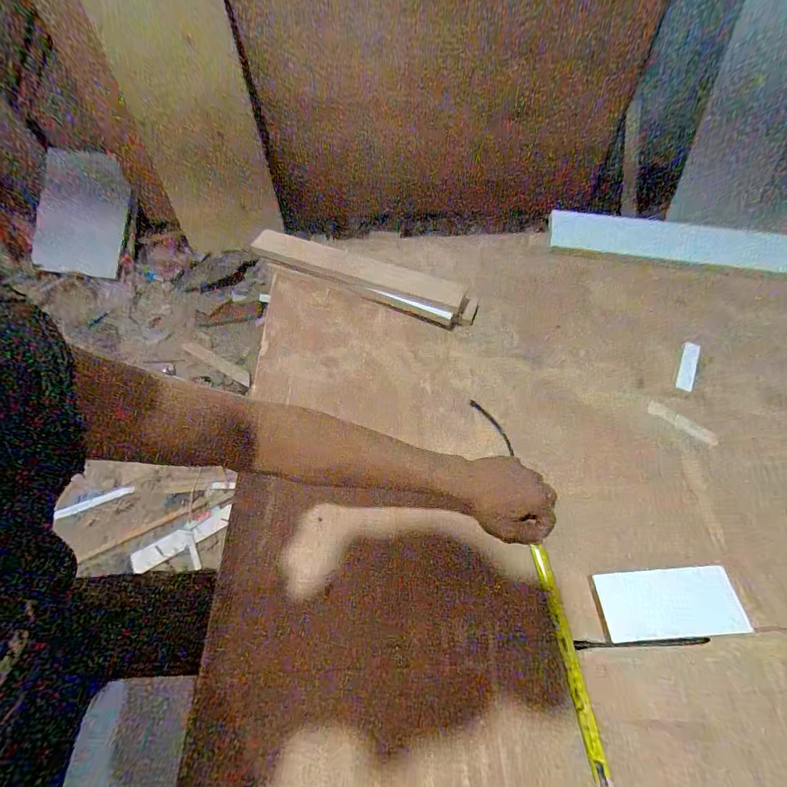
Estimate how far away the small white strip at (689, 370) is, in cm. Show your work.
Edges: (693, 342), (682, 391)
Physical size ≈ 8.0 cm
Size in the image = √((693 − 682)² + (391 − 342)²) = 50 px
Focal length ≈ 380 px
Depth = focal length × physical size / size in the image = 380 × 8.0 / 50 = 60.8 cm
